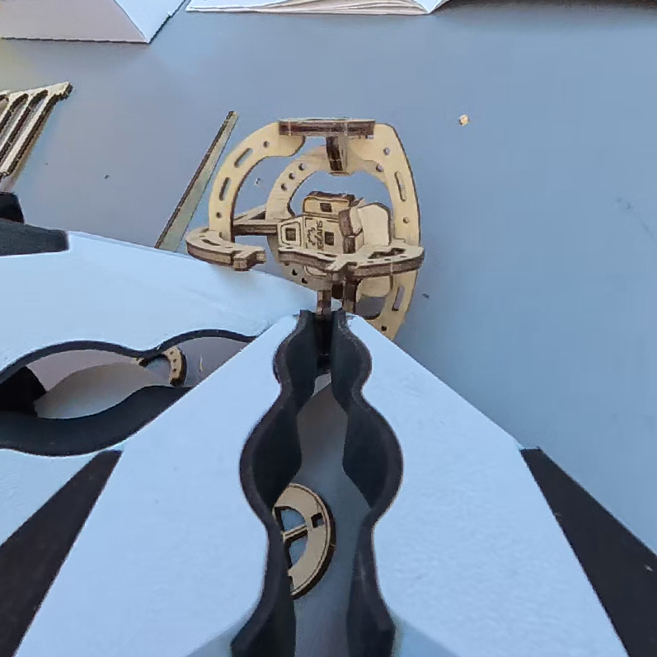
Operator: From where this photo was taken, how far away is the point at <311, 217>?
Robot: 15.8 cm.
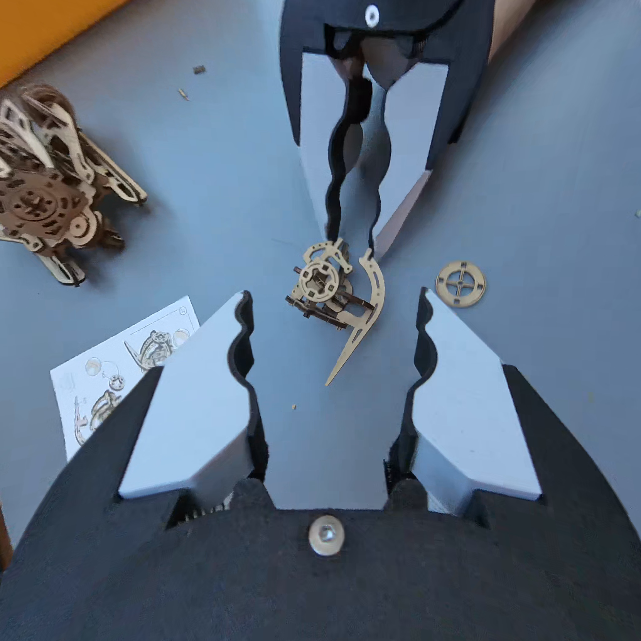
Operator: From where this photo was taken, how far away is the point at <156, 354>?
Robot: 24.6 cm.
